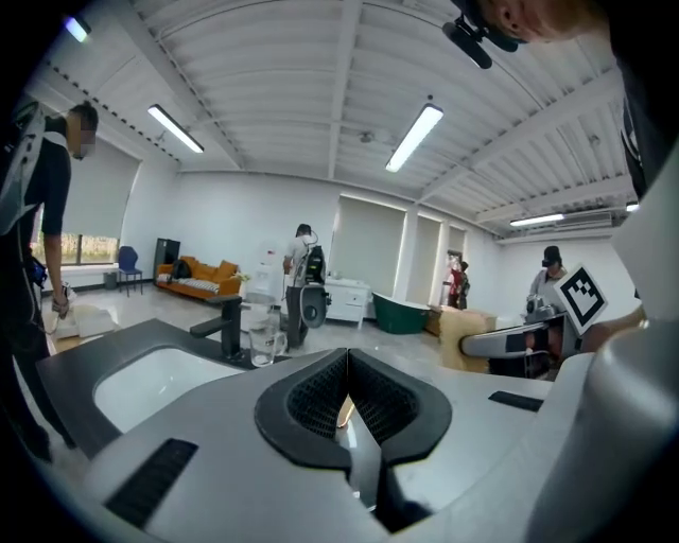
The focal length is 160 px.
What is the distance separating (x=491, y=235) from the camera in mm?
3604

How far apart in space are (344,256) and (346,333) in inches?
59.09

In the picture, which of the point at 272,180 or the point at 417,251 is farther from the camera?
the point at 417,251

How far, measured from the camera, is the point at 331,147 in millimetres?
2012

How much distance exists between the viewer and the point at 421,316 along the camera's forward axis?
2.903 metres

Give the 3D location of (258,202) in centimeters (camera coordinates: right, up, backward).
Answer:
(-173.3, 136.7, -287.7)

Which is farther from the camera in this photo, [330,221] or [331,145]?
[330,221]

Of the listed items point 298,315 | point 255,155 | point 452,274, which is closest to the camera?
point 298,315

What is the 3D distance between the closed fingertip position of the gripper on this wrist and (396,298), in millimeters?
3503

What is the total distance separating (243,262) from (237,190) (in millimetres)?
1534

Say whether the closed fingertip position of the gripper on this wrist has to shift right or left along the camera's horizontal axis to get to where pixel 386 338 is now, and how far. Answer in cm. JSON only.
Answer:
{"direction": "right", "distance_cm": 68.1}

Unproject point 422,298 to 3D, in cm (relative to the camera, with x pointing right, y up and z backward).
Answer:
(180.8, -66.6, -350.0)

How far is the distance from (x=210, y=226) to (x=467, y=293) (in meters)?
5.770

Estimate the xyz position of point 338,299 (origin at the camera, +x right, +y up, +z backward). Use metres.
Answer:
(-0.095, -0.497, -2.662)

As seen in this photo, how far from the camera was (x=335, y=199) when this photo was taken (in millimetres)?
3122

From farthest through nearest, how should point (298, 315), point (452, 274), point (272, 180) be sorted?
1. point (452, 274)
2. point (272, 180)
3. point (298, 315)

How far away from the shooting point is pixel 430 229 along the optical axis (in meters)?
3.469

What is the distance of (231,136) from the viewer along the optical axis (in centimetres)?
186.9

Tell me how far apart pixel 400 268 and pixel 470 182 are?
2165 mm

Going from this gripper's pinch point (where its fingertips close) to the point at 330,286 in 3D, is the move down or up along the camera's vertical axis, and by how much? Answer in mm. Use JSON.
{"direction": "down", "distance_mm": 229}

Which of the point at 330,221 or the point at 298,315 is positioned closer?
the point at 298,315

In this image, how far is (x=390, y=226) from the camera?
3.344 m

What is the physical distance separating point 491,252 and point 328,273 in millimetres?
4509

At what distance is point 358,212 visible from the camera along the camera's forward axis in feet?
10.628

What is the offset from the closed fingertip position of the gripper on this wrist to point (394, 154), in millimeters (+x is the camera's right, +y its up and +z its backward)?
(617, 1521, -1632)

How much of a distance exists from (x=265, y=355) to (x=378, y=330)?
8.873ft

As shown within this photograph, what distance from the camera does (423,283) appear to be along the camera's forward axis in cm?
349.5
